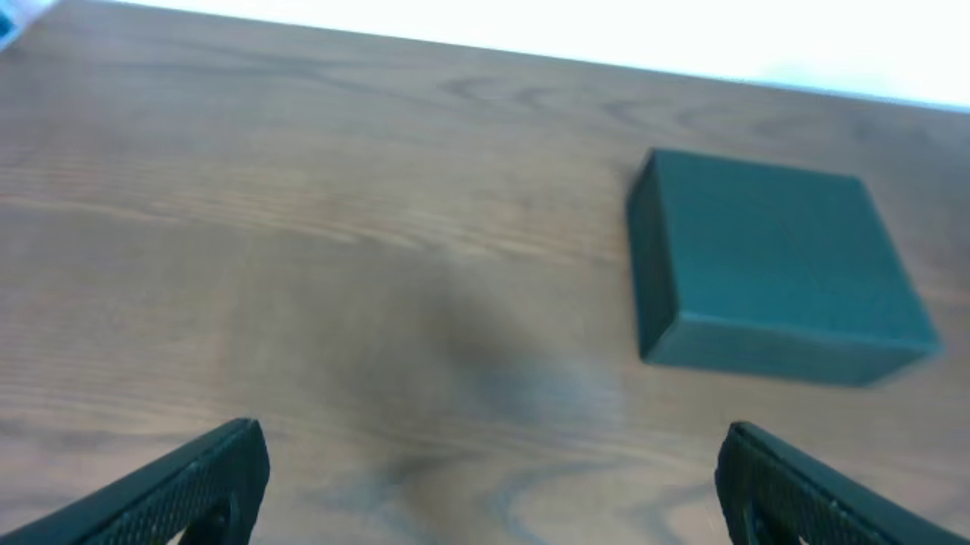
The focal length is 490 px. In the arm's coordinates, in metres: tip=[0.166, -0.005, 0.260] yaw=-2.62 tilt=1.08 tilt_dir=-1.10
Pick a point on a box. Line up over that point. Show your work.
Box: at (776, 295)
Going straight down, the gripper lands: below the image
Error right in the image ~ 0.238 m
Error up in the image ~ 0.176 m
Image right, in the arm's axes = (cos(yaw), sin(yaw)) = (cos(-2.62), sin(-2.62)) = (-0.867, -0.498)
Image up, in the arm's axes = (-sin(yaw), cos(yaw)) = (0.498, -0.867)
Move = error right * image right + error up * image up = 0.238 * (-0.867, -0.498) + 0.176 * (0.498, -0.867) = (-0.119, -0.271) m
Goal = tip + move = (0.166, -0.005) + (-0.119, -0.271) = (0.047, -0.276) m
Distance to move = sqrt((-0.119)**2 + (-0.271)**2) = 0.296 m
Lined up before moving (within 0.02 m)? 0.296 >= 0.02, so no
